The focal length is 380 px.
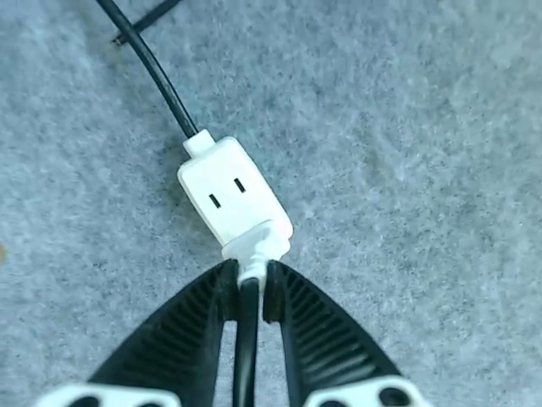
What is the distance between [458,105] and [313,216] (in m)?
0.082

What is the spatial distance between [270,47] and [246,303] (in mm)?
106

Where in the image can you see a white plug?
[258,242]

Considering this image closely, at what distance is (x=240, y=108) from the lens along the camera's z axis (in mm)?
165

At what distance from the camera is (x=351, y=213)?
180 mm

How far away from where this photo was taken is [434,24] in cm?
16.5

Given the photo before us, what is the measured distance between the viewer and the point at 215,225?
0.156 meters

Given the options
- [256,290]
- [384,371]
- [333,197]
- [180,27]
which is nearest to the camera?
[384,371]

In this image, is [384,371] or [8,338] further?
[8,338]

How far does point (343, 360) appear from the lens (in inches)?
3.37

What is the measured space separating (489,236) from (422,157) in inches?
2.11

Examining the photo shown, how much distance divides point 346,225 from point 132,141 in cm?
10.4

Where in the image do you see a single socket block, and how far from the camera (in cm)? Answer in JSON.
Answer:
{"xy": [229, 191], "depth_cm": 15.5}

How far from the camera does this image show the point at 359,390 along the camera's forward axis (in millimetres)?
77

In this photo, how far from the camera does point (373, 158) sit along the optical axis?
0.573ft

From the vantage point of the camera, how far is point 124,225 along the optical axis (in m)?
0.173

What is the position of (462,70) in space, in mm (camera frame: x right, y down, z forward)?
(81, -59, 170)

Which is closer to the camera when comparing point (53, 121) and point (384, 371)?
point (384, 371)

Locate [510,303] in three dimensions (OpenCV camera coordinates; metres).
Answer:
(0.118, 0.051, 0.198)
